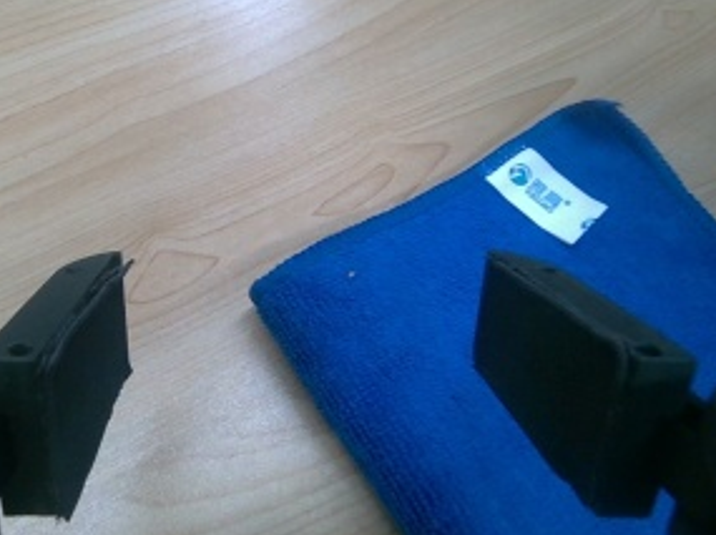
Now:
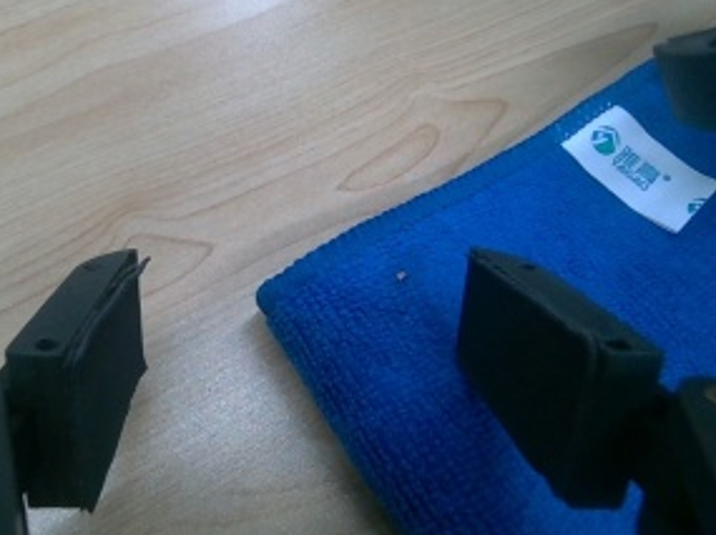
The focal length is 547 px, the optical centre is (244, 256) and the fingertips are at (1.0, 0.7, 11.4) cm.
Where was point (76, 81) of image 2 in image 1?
[114, 134]
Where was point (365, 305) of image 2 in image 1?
[325, 296]
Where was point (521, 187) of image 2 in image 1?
[453, 211]
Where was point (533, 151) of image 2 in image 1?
[463, 184]
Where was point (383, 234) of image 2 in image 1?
[340, 245]
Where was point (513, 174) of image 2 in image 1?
[447, 201]
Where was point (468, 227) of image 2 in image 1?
[410, 240]
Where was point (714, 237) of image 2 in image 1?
[602, 248]
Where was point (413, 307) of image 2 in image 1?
[361, 296]
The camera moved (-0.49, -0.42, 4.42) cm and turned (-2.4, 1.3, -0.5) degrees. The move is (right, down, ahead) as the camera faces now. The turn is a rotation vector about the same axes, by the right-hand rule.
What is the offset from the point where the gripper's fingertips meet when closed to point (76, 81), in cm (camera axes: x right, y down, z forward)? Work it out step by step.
Same point in image 1: (114, 134)
Lens distortion: small
With the camera's turn undone = (114, 134) rotated by (2.4, -1.3, 0.5) degrees = (101, 108)
Parallax in y = 108 - 81 = 27 px
Pixels from centre = 108 - 256 = -148 px
Depth = (focal length * move down - pixels from centre * move ahead) / parallax = (547 * (-0.42) - (-148) * 4.42) / 27 = (-229.74 - (-654.16)) / 27 = 424.42 / 27 = 15.7 cm
Right of the camera = (x - centre x) * depth / focal length = (76 - 244) * 15.7 / 547 = -4.8 cm
Down from the camera = (y - centre y) * depth / focal length = (81 - 256) * 15.7 / 547 = -5.0 cm
Offset = (right, down, depth) - fingertips = (-4.8, -5.0, 15.7) - (1.0, 0.7, 11.4) = (-5.8, -5.7, 4.3) cm
Would the fingertips close on that exact spot? no
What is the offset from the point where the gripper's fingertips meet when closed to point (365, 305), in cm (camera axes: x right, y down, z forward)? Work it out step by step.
Same point in image 1: (325, 296)
Lens distortion: small
With the camera's turn undone = (325, 296) rotated by (2.4, -1.3, 0.5) degrees = (312, 274)
Parallax in x = 312 - 365 = -53 px
Pixels from centre = 312 - 244 = 68 px
Depth = (focal length * move right - pixels from centre * move ahead) / parallax = (547 * (-0.49) - 68 * 4.42) / (-53) = (-268.03 - 300.56) / (-53) = -568.59 / (-53) = 10.7 cm
Right of the camera = (x - centre x) * depth / focal length = (365 - 244) * 10.7 / 547 = 2.4 cm
Down from the camera = (y - centre y) * depth / focal length = (305 - 256) * 10.7 / 547 = 1.0 cm
Offset = (right, down, depth) - fingertips = (2.4, 1.0, 10.7) - (1.0, 0.7, 11.4) = (1.4, 0.3, -0.7) cm
Would the fingertips close on that exact spot? yes
